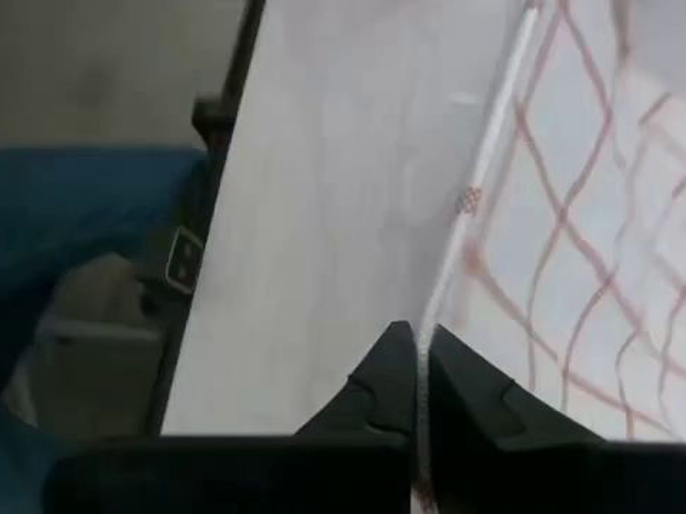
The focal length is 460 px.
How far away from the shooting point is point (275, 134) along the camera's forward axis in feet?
1.374

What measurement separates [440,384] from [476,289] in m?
0.296

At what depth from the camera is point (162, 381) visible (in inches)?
14.18

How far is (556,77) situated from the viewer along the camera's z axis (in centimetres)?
41.3

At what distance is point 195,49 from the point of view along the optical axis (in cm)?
147.1

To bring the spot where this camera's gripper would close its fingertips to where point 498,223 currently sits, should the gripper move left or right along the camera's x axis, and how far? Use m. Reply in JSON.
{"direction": "right", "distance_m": 0.111}

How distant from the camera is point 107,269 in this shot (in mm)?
1249

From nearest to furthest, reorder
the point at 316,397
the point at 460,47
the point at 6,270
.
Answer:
the point at 316,397, the point at 460,47, the point at 6,270

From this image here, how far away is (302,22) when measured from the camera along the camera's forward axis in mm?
457

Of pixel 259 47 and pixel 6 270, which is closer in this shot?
pixel 259 47

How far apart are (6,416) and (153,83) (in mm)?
1130

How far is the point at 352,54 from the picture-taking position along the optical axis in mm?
442

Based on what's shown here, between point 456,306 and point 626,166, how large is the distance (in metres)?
0.198

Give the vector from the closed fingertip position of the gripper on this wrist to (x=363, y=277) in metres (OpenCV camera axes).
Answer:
(-0.001, -0.002, 0.265)

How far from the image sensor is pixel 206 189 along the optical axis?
40.4cm

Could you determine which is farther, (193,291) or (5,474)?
(5,474)

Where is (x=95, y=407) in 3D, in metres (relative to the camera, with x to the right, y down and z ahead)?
(-0.579, 0.353, 1.120)

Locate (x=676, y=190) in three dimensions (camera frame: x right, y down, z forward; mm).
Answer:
(286, -57, 376)

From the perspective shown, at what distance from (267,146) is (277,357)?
18.5 centimetres

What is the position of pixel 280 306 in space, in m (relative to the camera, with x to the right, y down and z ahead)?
(-0.048, 0.039, 0.371)

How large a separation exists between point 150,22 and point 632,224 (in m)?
1.601

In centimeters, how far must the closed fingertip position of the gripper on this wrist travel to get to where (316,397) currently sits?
25.8

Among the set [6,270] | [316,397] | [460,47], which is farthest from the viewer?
[6,270]

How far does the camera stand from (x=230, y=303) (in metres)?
0.375

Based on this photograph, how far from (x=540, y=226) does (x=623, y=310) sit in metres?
0.092

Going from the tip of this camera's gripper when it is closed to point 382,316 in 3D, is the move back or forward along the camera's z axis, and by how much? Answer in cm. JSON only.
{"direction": "forward", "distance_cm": 25.5}

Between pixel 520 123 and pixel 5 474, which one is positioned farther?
pixel 5 474
